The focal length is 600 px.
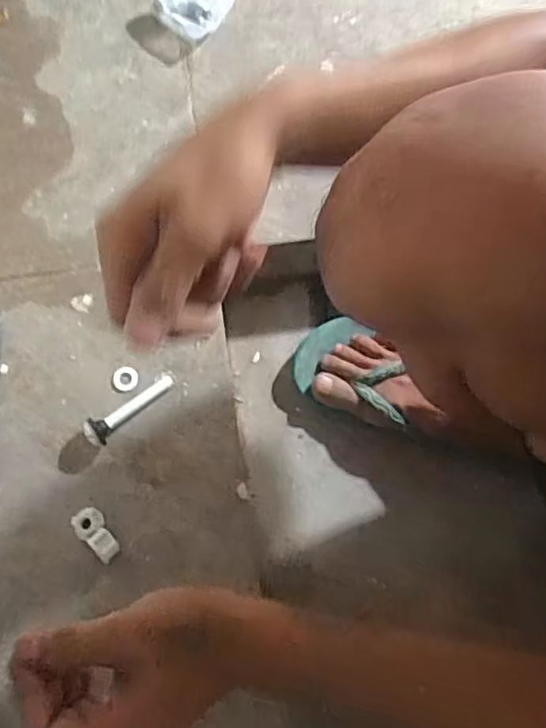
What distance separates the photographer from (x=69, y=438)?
501 millimetres

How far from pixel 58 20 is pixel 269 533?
0.59 metres

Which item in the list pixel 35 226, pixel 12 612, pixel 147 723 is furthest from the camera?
pixel 35 226

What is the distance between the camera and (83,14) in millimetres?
607

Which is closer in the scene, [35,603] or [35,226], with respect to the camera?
[35,603]

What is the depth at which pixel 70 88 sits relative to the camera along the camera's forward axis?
584mm

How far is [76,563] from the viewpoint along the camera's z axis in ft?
1.55

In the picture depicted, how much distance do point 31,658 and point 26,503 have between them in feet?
0.64

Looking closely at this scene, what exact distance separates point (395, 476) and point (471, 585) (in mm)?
108

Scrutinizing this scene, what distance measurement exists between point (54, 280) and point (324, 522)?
33.7cm

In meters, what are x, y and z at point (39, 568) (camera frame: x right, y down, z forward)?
(-0.186, 0.153, 0.473)

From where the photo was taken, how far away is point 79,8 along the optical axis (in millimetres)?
611

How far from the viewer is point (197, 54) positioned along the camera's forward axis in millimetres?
596

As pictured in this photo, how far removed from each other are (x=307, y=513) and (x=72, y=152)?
424mm

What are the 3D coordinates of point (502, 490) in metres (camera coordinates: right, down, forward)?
(0.205, 0.109, 0.612)

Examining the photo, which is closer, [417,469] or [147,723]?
[147,723]

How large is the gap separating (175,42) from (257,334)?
327 mm

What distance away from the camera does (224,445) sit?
51.7 centimetres

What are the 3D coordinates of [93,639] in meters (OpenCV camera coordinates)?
(-0.093, 0.132, 0.309)

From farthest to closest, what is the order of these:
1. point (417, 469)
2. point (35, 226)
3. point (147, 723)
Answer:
point (417, 469)
point (35, 226)
point (147, 723)

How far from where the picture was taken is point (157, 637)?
1.035 feet

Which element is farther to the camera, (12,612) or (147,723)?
(12,612)

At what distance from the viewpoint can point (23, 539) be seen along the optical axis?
47.8 centimetres
